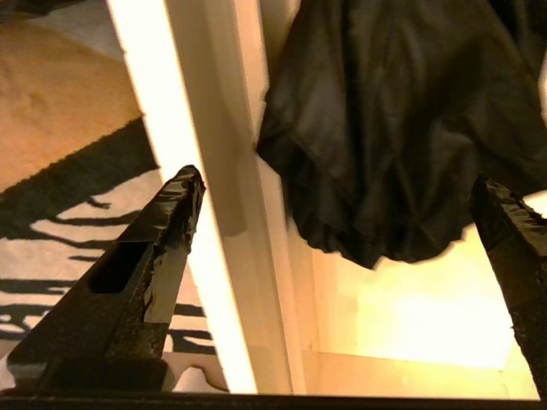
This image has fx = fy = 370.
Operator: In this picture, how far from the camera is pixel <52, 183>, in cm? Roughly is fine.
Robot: approximately 71 centimeters
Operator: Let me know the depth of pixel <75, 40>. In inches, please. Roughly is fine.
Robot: approximately 22 inches
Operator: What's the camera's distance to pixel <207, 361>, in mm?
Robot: approximately 909 millimeters
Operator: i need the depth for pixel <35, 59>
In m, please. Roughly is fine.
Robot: approximately 0.59 meters
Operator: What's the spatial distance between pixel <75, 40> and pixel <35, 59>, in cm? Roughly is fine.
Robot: approximately 8 centimeters
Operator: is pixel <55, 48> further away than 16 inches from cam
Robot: yes
